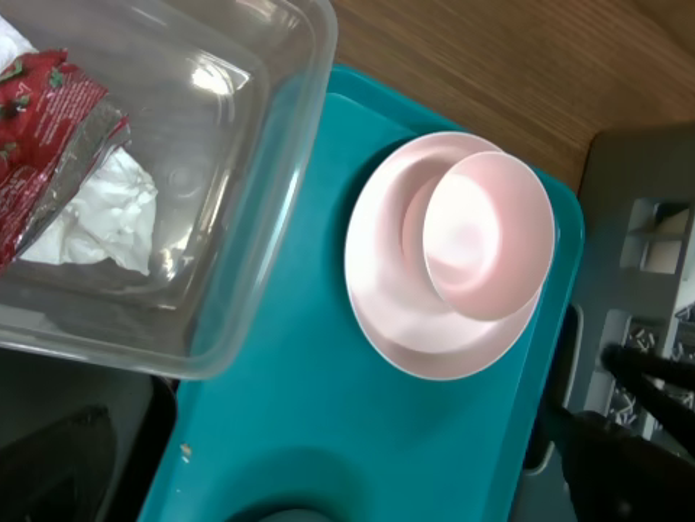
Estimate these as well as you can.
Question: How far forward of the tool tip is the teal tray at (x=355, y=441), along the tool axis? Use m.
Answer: 0.189

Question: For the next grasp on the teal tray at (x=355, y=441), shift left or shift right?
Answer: right

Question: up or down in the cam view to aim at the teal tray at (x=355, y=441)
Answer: down

